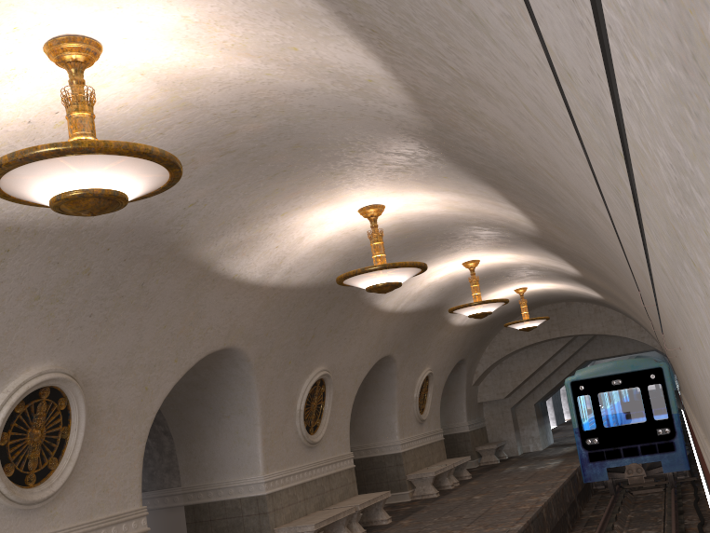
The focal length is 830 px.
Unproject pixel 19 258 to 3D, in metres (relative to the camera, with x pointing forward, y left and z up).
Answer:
(6.35, 2.54, 0.06)

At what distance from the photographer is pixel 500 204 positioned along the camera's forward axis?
822cm

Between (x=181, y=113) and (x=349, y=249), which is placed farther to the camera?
(x=349, y=249)

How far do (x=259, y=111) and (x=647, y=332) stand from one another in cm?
1788

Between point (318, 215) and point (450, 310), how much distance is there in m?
5.00

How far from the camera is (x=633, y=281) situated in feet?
18.2

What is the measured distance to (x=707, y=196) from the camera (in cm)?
65

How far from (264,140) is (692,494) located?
1536 centimetres

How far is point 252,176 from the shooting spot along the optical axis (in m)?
7.26

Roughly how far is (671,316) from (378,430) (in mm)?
14446

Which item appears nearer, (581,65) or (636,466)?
(581,65)

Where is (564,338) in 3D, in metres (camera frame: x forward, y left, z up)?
(23.04, -5.90, -2.03)

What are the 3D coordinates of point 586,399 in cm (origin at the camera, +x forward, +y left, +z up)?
(1728, -491, -281)

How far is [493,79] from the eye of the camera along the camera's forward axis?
2.80 metres

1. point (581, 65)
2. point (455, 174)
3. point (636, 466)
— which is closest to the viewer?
point (581, 65)

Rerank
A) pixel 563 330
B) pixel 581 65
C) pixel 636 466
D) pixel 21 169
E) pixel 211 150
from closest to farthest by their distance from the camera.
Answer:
pixel 581 65 < pixel 21 169 < pixel 211 150 < pixel 636 466 < pixel 563 330

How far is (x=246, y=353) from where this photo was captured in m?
10.5

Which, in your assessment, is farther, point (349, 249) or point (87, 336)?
point (349, 249)

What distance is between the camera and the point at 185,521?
37.8ft

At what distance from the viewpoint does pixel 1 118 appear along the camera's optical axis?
5096 millimetres

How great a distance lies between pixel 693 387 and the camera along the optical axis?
447cm

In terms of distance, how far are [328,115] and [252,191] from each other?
1.89 m

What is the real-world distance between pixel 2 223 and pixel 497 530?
7800mm
